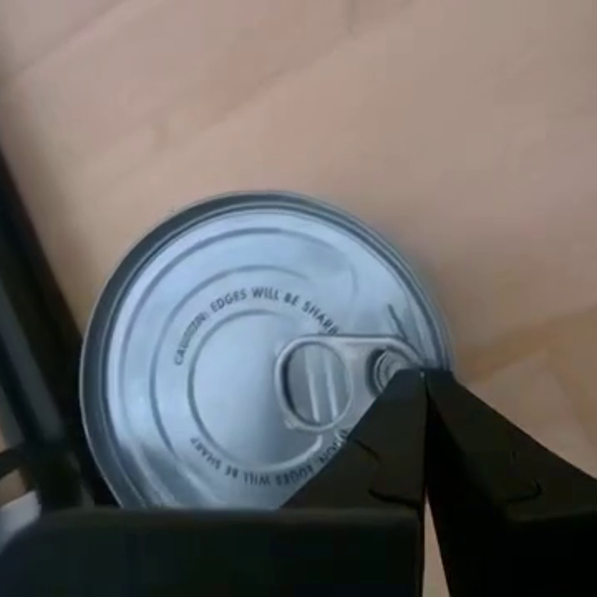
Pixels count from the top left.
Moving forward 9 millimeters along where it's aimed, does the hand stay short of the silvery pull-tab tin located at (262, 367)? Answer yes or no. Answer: Yes.
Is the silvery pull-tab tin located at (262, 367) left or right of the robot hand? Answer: Left, I think.
